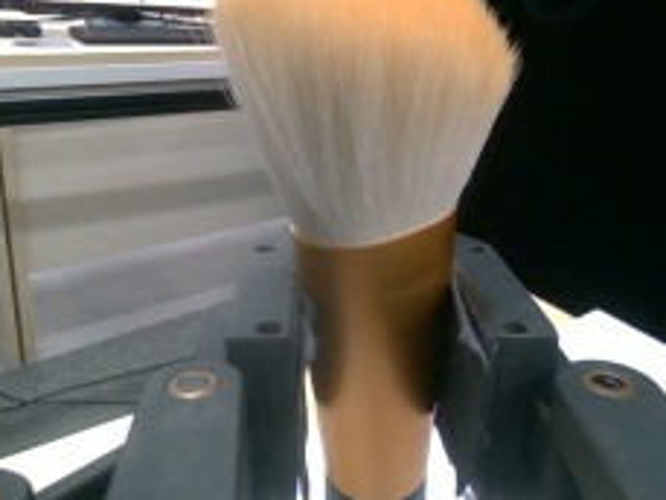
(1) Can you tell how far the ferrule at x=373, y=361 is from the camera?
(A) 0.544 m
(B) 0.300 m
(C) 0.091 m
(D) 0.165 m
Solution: (C) 0.091 m
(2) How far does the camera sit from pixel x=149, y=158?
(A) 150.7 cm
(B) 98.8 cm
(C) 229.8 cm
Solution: (A) 150.7 cm
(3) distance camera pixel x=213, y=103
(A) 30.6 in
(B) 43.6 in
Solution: (B) 43.6 in
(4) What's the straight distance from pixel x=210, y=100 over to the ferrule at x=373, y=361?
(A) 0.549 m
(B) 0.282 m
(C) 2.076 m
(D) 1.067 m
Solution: (D) 1.067 m
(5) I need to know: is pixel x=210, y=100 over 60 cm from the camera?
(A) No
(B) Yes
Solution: (B) Yes
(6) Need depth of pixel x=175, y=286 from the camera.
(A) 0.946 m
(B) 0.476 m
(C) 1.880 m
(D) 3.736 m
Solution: (C) 1.880 m
